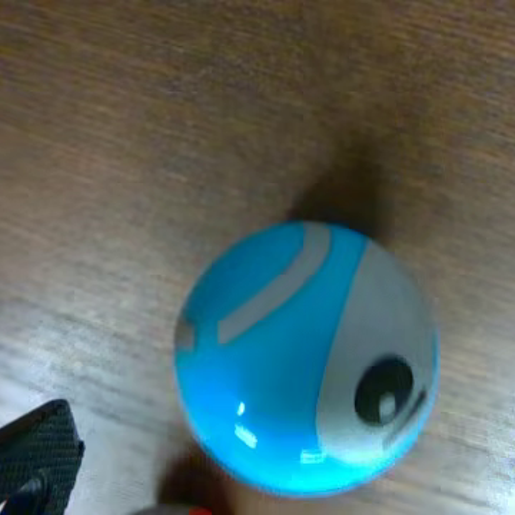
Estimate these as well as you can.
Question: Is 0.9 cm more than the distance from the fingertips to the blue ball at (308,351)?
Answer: No

